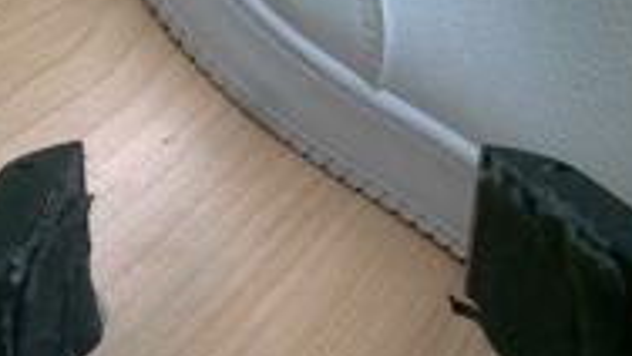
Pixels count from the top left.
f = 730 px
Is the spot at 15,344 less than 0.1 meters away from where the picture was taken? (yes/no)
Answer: yes
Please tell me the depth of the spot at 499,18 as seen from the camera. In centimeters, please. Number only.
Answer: 14.7
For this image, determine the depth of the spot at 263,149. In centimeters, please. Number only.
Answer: 17.9
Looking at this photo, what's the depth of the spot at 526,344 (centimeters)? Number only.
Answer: 9.3
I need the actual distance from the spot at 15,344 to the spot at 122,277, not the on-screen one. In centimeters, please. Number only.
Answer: 8.3
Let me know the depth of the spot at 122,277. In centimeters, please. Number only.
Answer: 15.1
